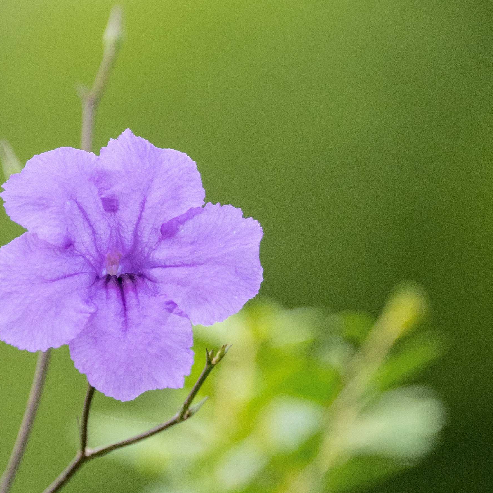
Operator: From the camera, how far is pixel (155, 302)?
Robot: 0.206 meters
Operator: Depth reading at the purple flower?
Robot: 0.212 meters
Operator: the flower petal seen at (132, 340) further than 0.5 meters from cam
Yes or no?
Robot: No
